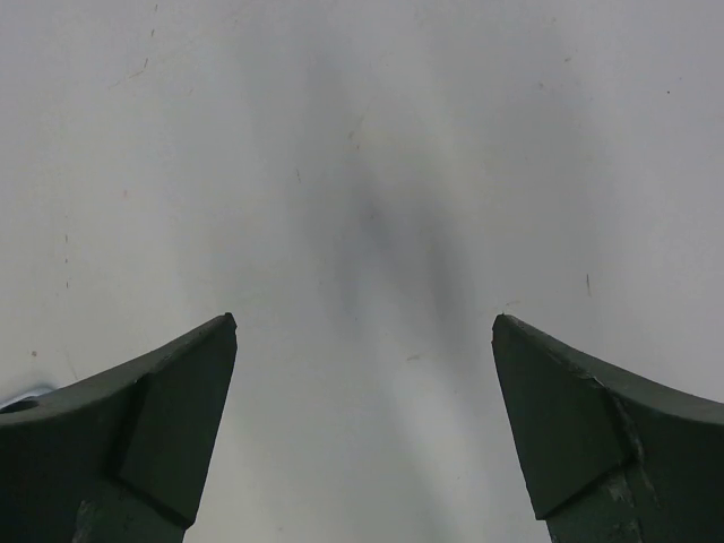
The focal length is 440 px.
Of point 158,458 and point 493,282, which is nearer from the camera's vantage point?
point 158,458

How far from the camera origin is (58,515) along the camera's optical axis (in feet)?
0.224

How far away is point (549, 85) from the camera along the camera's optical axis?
0.737 ft

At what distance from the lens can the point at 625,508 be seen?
0.075 meters

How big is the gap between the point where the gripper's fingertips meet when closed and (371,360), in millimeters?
107

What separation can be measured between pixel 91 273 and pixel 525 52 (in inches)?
11.34

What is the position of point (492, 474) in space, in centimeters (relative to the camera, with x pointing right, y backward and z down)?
(6.9, -24.3, 11.1)

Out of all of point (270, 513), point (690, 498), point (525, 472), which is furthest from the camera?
point (270, 513)

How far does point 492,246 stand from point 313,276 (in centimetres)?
10.0

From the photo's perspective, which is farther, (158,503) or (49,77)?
(49,77)

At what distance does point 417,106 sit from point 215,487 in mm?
258

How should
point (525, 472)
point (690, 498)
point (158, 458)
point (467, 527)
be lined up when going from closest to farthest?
point (690, 498)
point (158, 458)
point (525, 472)
point (467, 527)

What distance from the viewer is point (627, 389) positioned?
0.084 meters

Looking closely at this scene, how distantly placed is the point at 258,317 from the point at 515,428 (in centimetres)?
17.3

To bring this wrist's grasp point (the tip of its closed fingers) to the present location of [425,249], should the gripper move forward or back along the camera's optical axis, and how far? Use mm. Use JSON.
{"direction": "forward", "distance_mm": 92}

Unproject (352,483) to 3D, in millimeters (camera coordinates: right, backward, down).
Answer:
(-9, -259, 123)

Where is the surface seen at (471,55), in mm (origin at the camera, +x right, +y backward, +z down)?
(55, -231, -115)

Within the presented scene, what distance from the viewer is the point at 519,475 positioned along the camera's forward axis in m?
0.241

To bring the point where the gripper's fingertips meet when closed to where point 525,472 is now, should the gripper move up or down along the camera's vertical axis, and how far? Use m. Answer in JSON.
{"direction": "down", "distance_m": 0.037}

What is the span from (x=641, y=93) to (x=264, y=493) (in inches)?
12.00

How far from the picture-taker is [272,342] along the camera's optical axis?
26.1 cm

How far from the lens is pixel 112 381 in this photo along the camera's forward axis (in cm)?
9.0

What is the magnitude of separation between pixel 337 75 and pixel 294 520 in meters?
0.263

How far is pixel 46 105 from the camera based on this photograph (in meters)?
0.280

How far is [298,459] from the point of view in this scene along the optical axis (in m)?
0.264

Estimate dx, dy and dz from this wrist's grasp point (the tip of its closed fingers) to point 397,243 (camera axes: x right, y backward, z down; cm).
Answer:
(1.8, -9.5, -3.4)

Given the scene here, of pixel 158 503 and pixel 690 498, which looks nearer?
pixel 690 498
